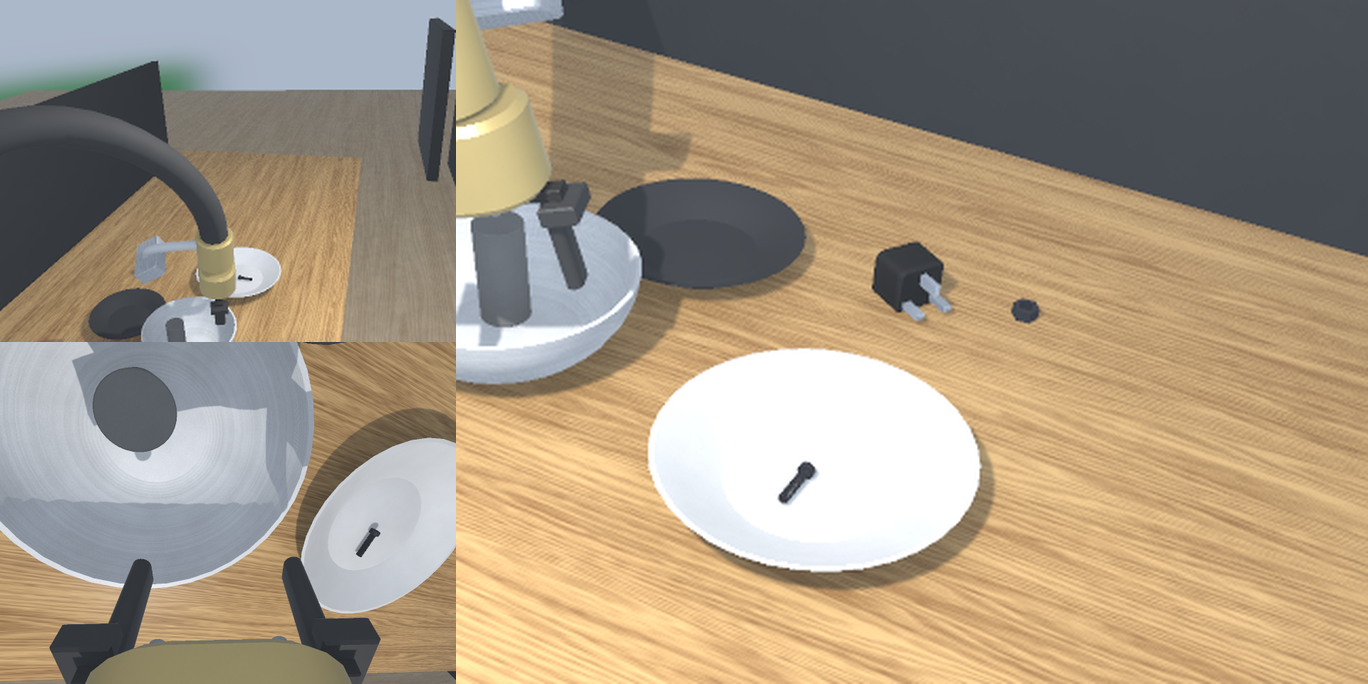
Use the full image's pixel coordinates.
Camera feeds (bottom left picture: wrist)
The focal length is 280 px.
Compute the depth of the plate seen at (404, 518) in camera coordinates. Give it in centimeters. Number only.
26.5
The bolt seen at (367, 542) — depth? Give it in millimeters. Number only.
257
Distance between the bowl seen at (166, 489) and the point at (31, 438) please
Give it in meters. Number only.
0.078
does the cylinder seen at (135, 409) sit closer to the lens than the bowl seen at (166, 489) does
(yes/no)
Yes
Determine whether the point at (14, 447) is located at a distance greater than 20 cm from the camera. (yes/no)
No
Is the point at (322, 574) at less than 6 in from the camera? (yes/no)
No
